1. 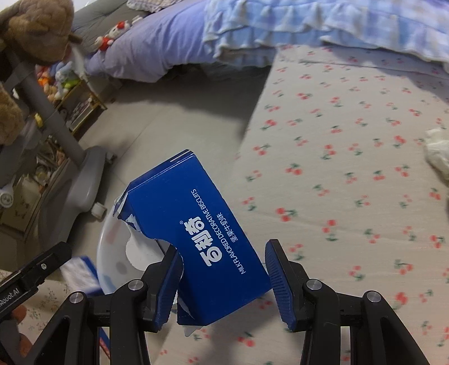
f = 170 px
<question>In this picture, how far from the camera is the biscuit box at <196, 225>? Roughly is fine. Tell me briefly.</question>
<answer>The biscuit box at <196, 225> sits about 11 centimeters away.</answer>
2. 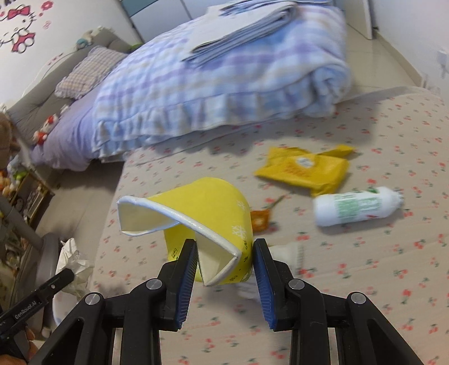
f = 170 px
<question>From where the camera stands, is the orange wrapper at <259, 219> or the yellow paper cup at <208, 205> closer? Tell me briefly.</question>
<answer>It's the yellow paper cup.</answer>
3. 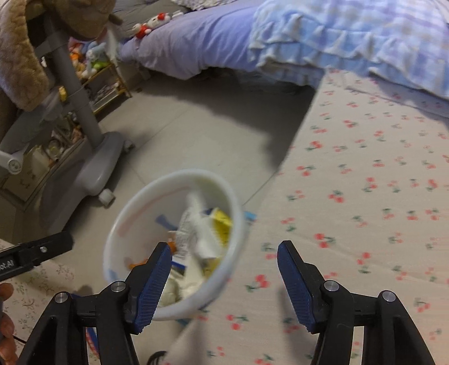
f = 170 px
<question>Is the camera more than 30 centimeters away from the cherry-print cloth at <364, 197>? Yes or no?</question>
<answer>No</answer>
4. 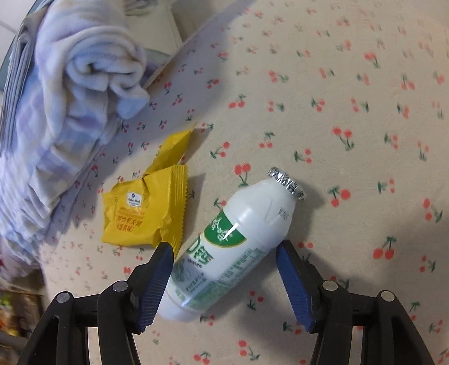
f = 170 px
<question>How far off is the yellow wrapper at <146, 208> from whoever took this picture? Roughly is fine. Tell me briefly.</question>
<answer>About 14 centimeters.</answer>
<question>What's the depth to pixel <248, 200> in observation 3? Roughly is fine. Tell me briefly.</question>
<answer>Somewhere near 57 centimeters.</answer>
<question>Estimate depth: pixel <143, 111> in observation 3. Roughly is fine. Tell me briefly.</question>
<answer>I'd say 118 centimeters.</answer>
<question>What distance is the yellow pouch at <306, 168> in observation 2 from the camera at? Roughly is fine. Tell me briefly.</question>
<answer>Somewhere near 23 centimeters.</answer>
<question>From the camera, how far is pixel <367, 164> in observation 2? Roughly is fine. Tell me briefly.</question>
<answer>Roughly 21 centimeters from the viewpoint.</answer>
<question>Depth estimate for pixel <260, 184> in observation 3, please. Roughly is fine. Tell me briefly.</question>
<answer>59 centimeters or so.</answer>
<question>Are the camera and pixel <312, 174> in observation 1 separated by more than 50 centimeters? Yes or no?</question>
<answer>No</answer>
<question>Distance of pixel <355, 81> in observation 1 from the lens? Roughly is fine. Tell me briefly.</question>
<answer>Roughly 22 centimeters.</answer>
